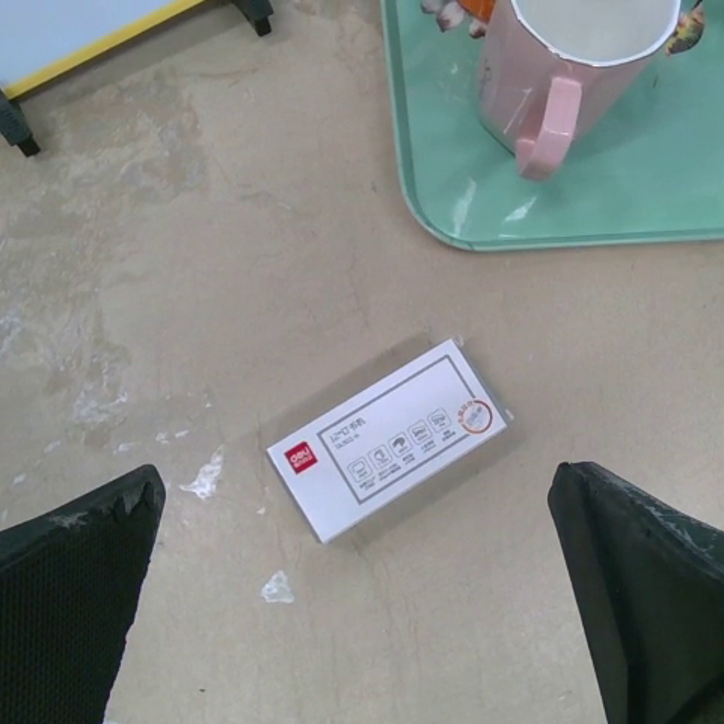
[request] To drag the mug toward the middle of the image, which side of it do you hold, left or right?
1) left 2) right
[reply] 1
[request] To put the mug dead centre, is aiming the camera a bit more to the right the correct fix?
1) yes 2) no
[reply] 1
